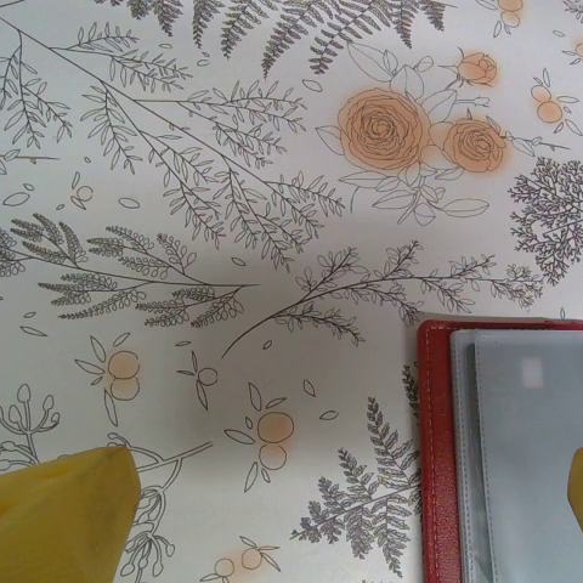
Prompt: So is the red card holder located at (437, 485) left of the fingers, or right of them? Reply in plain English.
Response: With respect to the fingers, the red card holder located at (437, 485) is located on the right.

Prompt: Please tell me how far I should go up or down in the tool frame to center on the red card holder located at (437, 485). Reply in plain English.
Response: Relative to where the jaws point in the wrist view, the red card holder located at (437, 485) is 6.6 cm down.

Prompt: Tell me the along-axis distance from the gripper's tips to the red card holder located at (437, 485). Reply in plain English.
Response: The red card holder located at (437, 485) lies ahead of the gripper tips, along the gripper axis, by 5.4 cm.

